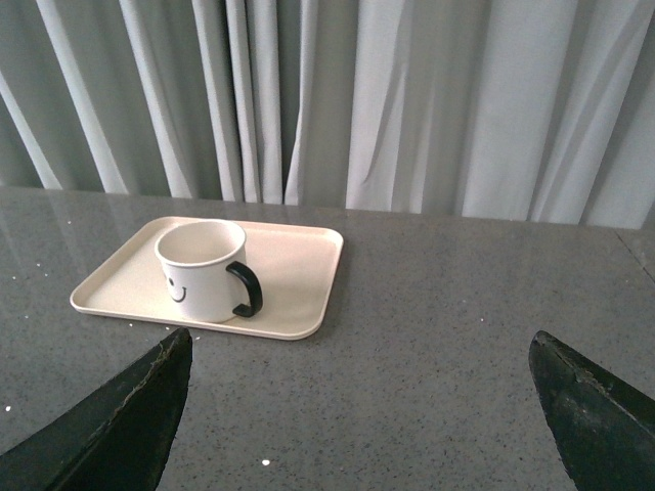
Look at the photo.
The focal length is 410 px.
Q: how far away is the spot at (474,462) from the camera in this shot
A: approximately 31.8 cm
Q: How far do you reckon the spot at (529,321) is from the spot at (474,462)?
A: approximately 19.7 cm
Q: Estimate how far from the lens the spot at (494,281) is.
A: approximately 51.9 cm
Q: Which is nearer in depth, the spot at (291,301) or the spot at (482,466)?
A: the spot at (482,466)
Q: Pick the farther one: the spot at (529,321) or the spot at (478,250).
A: the spot at (478,250)
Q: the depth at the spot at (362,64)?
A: approximately 54.7 cm
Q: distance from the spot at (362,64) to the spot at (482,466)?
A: approximately 48.5 cm
